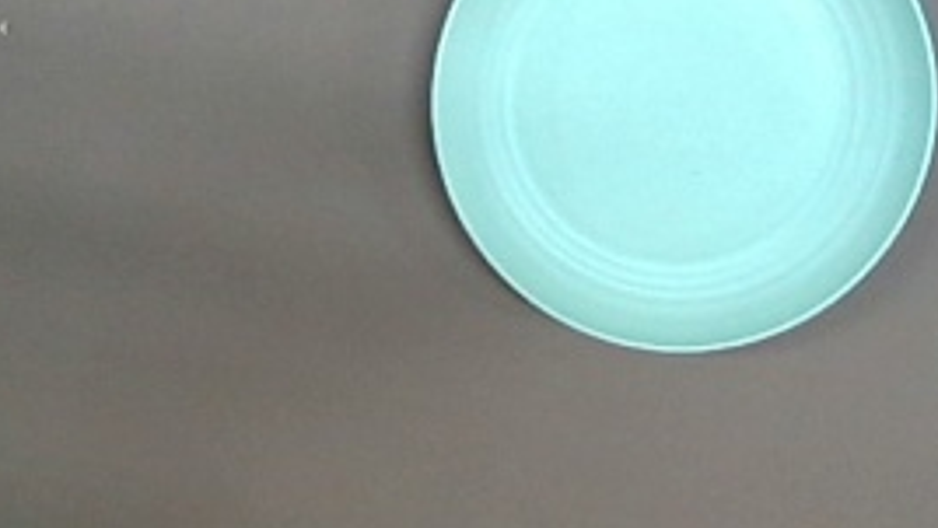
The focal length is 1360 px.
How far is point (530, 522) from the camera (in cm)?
65.7
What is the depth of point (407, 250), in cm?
63.7
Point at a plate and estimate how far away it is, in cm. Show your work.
Location: (684, 78)
Endpoints: (432, 101), (936, 101)
Size in the image = 936 − 432 = 504 px
Actual size ≈ 22.5 cm
Distance from the camera = focal length × actual size ÷ size in the image = 1360 × 22.5 ÷ 504 = 60.7 cm
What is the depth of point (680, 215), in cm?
62.4
